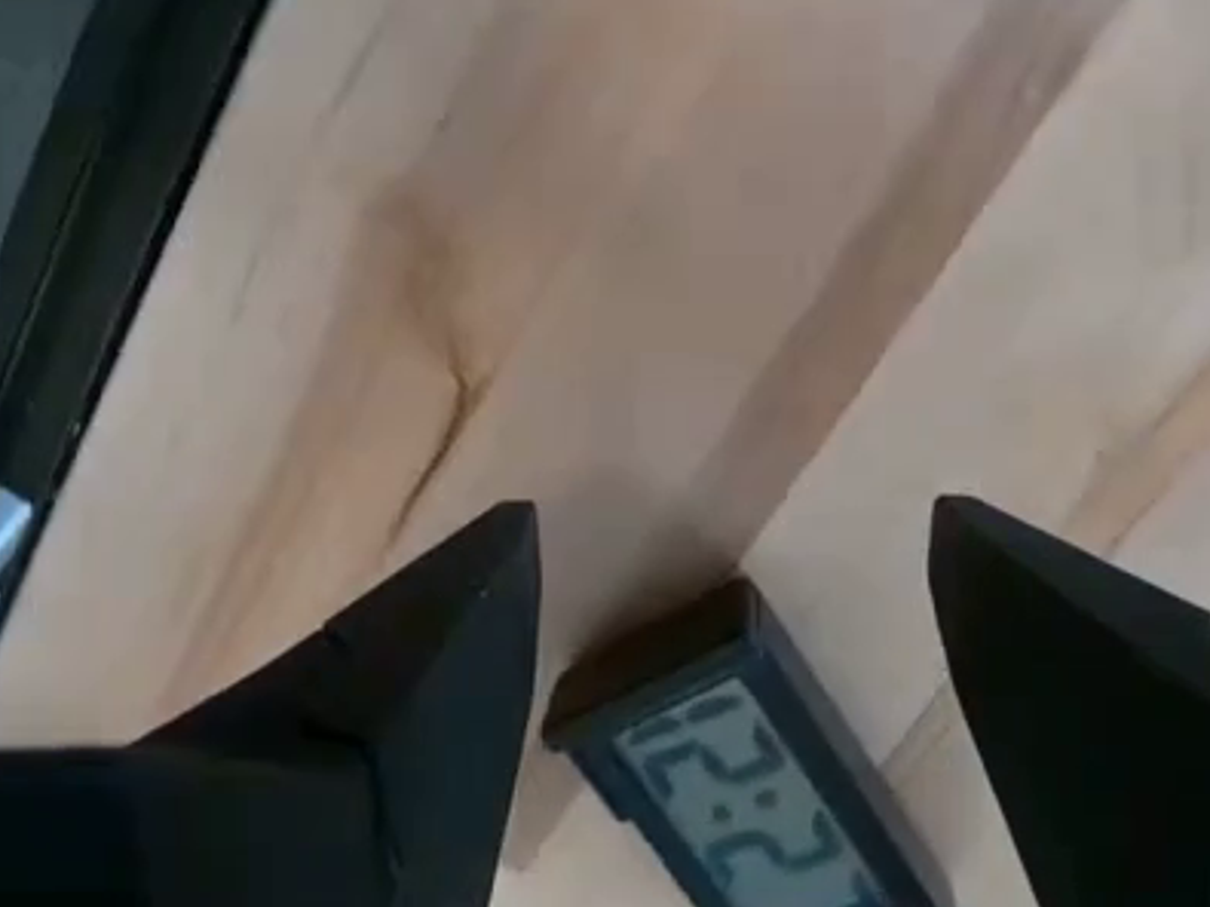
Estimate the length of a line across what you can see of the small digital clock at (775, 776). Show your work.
Actual size ≈ 3.3 cm
Edge pixels: (657, 855), (846, 730)
Size in the image = √((846 - 657)² + (855 - 730)²) = 227 px
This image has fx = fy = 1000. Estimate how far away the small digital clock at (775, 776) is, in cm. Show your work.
Distance from the camera = focal length × actual size / size in the image = 1000 × 3.3 / 227 = 14.5 cm
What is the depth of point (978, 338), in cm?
13.2
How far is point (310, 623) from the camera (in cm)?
15.4
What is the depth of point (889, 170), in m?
0.128
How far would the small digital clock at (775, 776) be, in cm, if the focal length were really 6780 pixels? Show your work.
Distance from the camera = focal length × actual size / size in the image = 6780 × 3.3 / 227 = 98.6 cm
